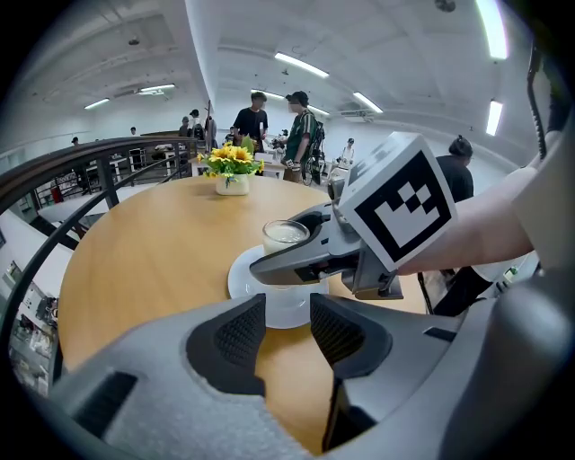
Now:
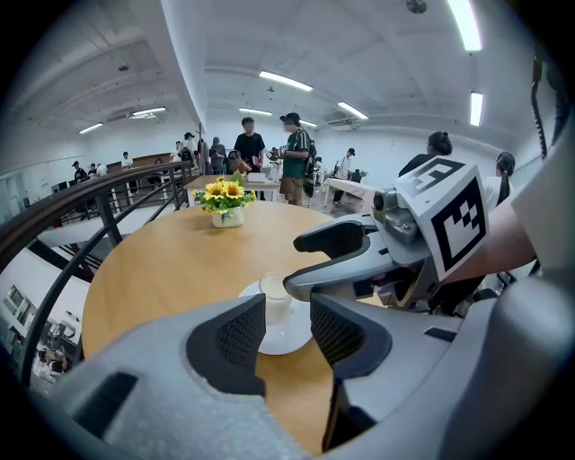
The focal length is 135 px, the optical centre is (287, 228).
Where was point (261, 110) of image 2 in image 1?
[273, 93]
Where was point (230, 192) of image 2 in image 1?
[237, 157]
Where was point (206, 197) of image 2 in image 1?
[211, 159]
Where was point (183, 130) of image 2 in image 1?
[191, 107]
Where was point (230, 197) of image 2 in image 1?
[237, 161]
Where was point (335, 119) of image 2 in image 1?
[349, 109]
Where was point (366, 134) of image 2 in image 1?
[379, 128]
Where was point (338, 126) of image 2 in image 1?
[351, 117]
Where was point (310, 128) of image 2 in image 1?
[322, 115]
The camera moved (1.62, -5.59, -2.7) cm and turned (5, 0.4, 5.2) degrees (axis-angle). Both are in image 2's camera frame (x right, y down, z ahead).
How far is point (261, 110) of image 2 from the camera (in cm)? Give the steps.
Match in image 1: (273, 93)
Lens distortion: too large to triangulate
Estimated depth ≈ 422.9 cm
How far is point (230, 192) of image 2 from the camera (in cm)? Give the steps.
Match in image 1: (237, 157)
Lens distortion: too large to triangulate
Estimated depth ≈ 46.3 cm
